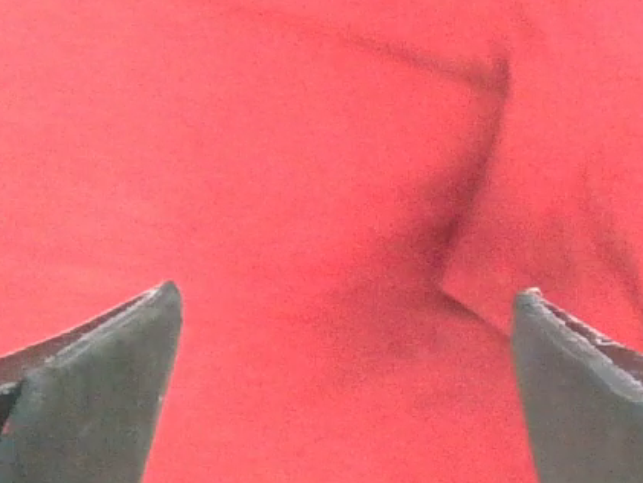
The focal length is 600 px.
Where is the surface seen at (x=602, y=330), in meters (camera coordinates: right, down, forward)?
(0.136, 0.043, 0.279)

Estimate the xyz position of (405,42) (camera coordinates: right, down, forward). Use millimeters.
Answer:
(38, -91, 269)

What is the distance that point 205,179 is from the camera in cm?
26.9

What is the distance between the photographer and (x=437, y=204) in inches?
10.74

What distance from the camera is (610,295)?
0.278m

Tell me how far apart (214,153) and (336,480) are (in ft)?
0.524

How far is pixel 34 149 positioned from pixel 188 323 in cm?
10.0

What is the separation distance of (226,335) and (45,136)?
117 millimetres

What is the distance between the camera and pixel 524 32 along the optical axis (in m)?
0.270

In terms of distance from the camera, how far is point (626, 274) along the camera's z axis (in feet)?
0.912

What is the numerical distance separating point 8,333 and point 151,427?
0.547 feet

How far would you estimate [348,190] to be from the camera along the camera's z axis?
27.1 centimetres

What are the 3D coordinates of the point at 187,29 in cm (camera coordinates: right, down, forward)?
(-5.9, -9.3, 26.5)

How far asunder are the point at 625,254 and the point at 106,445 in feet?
0.821

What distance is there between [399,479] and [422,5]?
0.721 feet

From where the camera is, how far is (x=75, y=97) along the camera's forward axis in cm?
26.6

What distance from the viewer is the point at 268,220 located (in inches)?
10.67

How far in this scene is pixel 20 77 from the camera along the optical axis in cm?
26.5
